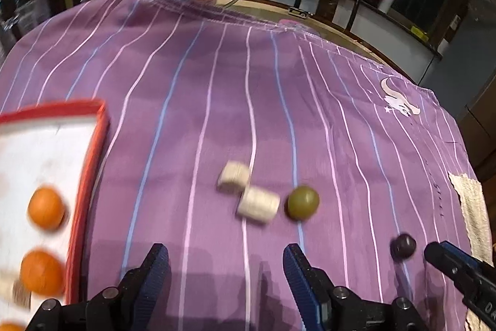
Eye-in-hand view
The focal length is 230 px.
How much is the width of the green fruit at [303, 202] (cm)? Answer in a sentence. Measured across, the green fruit at [303, 202] comes to 2.9 cm.
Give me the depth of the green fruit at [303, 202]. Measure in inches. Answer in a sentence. From the viewpoint of this photo, the green fruit at [303, 202] is 6.4 in away.
